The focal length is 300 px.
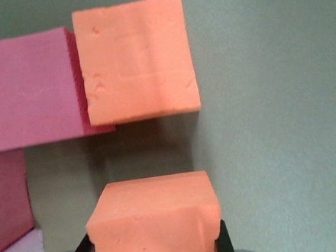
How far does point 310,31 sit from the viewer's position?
0.20m

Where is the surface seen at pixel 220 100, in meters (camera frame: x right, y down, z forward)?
(0.037, -0.018, 0.208)

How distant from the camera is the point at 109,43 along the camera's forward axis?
154 millimetres

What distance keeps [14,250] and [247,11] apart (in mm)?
223

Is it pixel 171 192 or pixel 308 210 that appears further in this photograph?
pixel 308 210

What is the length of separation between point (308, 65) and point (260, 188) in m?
0.09

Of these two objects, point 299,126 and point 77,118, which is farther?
point 299,126

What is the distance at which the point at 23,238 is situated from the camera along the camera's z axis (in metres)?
0.20

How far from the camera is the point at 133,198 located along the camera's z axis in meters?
0.15

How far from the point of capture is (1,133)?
16.1cm

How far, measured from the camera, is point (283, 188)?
205mm

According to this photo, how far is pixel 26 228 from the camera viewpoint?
210 mm

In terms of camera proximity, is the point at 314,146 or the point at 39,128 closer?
the point at 39,128

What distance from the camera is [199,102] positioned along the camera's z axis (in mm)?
151

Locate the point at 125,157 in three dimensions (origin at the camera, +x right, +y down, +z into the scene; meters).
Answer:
(-0.031, 0.023, 0.216)

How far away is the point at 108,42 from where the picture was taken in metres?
0.15

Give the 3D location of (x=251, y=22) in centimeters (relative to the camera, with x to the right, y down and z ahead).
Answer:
(5.9, -7.3, 20.5)

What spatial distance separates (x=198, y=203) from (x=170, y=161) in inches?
3.22

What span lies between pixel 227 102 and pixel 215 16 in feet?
0.20

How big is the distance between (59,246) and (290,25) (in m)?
0.23

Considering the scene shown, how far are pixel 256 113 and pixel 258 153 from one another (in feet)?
0.09
